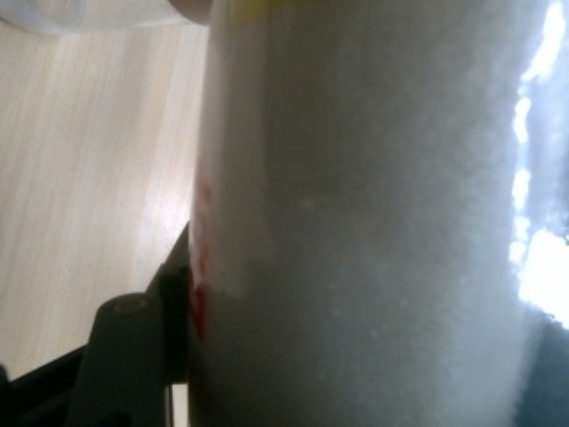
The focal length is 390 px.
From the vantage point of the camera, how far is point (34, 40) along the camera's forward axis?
6.05 inches

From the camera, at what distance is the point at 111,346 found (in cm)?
6.3

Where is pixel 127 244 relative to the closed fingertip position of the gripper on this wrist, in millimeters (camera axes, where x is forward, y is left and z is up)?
(111, 97, -12)

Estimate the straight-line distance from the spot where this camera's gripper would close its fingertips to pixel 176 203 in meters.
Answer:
0.18

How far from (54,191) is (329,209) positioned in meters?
0.16

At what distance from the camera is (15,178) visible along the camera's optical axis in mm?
152

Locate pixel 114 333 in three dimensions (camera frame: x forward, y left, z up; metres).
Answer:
(0.066, 0.030, -0.021)

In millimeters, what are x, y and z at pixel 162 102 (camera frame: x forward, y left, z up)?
(240, 77, 70)

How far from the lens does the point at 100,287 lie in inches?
8.10

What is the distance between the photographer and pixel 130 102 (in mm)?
213

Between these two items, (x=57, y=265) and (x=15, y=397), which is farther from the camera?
(x=57, y=265)

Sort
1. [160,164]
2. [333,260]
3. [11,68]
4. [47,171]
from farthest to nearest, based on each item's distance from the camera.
[160,164] > [47,171] > [11,68] > [333,260]

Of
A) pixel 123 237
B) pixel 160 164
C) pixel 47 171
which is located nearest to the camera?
pixel 47 171

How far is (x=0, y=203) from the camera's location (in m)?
0.15

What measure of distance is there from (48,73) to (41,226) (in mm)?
67

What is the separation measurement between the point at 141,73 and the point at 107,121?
0.133 ft

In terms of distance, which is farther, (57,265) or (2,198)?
(57,265)

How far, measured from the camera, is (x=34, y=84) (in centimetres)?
15.6

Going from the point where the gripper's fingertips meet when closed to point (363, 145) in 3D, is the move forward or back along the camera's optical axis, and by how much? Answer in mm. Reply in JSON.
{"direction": "back", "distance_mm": 60}

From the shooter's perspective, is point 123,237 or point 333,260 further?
point 123,237

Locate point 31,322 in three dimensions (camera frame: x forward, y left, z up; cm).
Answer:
(16.7, 11.3, -4.9)

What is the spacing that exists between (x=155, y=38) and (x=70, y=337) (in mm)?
174

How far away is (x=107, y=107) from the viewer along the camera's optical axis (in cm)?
19.6

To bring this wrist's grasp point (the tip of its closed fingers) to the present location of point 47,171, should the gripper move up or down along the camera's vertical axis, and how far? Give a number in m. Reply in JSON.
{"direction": "up", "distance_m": 0.025}

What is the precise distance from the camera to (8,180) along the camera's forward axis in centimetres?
15.0

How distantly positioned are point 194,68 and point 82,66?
0.339 ft

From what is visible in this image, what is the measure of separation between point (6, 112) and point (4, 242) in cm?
5.2
